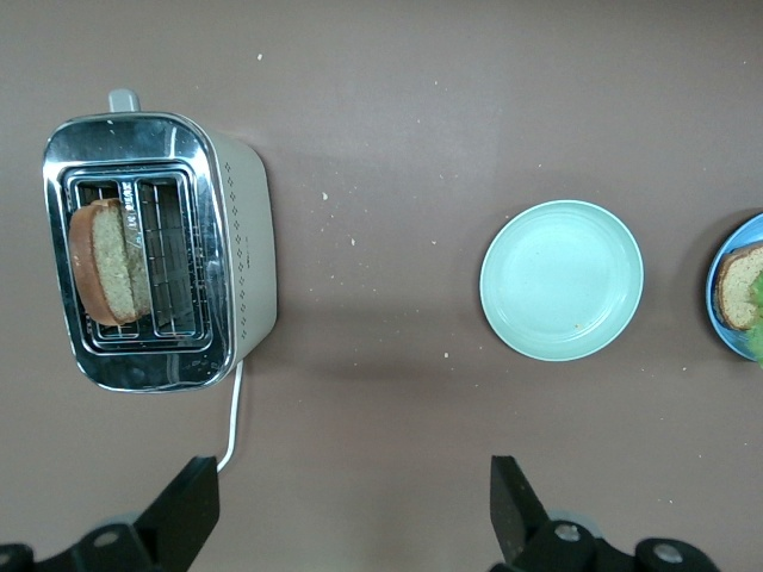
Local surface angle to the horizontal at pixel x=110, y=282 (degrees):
88°
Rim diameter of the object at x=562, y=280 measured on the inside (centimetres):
18.3 centimeters
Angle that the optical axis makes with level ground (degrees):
81°
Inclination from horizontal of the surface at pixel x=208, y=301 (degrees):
3°
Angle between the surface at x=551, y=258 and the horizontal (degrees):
1°
